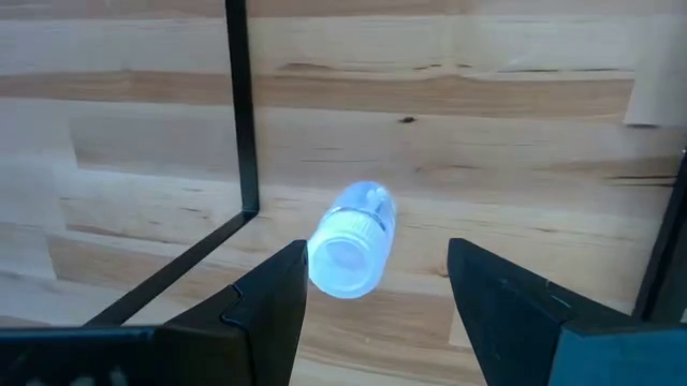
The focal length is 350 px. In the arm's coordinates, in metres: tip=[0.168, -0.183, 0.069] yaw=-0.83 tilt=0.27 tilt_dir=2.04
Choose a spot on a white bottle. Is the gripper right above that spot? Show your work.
White bottle: pixel (352, 240)
Where the gripper would land: (410, 185)
Error right in the picture ≈ -0.015 m
Error up in the picture ≈ -0.005 m
Picture right, in the arm's axes = (cos(yaw), sin(yaw)) = (cos(-0.83), sin(-0.83)) = (0.675, -0.738)
Picture up, in the arm's axes = (-sin(yaw), cos(yaw)) = (0.738, 0.675)
Move = error right × picture right + error up × picture up = -0.015 × (0.675, -0.738) + (-0.005) × (0.738, 0.675) = (-0.014, 0.008) m
New position = tip + move = (0.168, -0.183) + (-0.014, 0.008) = (0.154, -0.175) m
Distance to move = √((-0.014)² + 0.008²) = 0.016 m
Lined up (within 0.02 m)? 0.016 < 0.02, so yes
